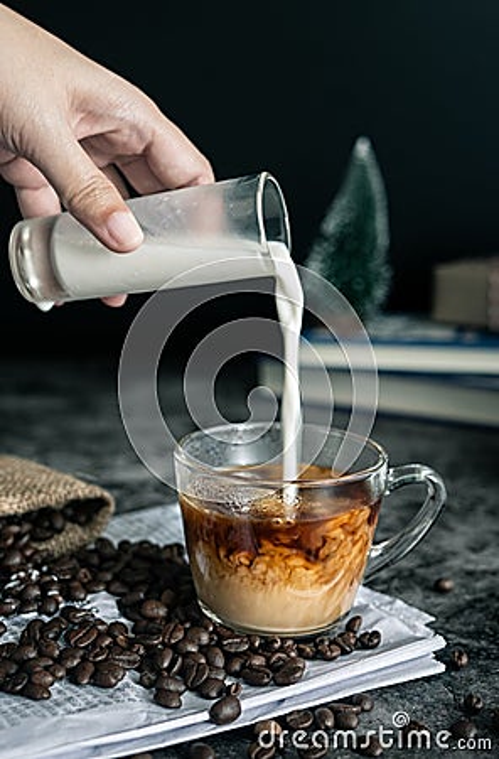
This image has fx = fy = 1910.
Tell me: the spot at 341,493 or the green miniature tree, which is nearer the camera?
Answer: the spot at 341,493
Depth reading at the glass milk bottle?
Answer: around 85.9 cm
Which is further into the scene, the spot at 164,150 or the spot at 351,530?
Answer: the spot at 164,150
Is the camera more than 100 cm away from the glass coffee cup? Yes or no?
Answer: no
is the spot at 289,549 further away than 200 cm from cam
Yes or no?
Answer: no
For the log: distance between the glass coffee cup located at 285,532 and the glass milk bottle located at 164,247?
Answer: around 14.2 cm
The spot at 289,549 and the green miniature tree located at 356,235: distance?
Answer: around 46.2 cm
